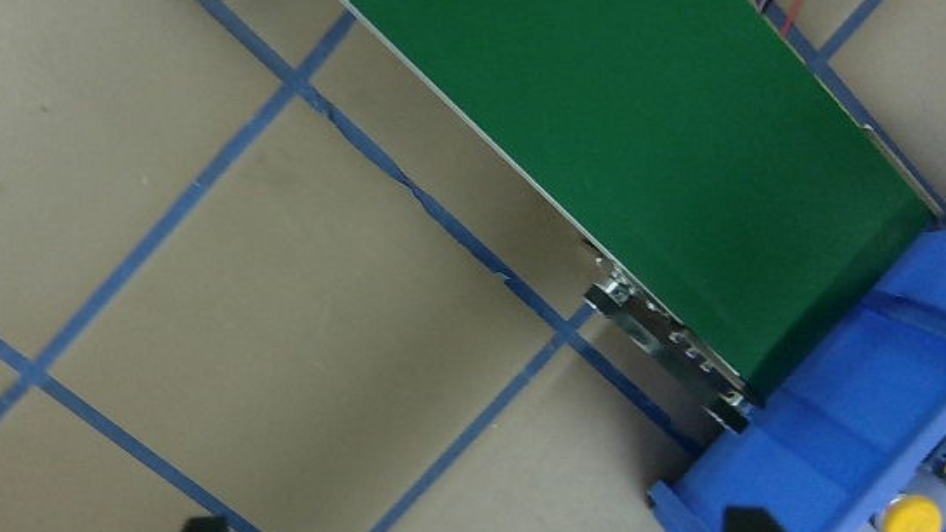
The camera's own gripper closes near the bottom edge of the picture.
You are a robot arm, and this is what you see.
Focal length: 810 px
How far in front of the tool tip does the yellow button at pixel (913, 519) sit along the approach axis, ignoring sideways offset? About 0.295 meters.
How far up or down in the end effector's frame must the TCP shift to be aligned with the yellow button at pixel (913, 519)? Move 0.140 meters down.
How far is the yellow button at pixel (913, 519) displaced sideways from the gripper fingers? Around 0.281 meters right.
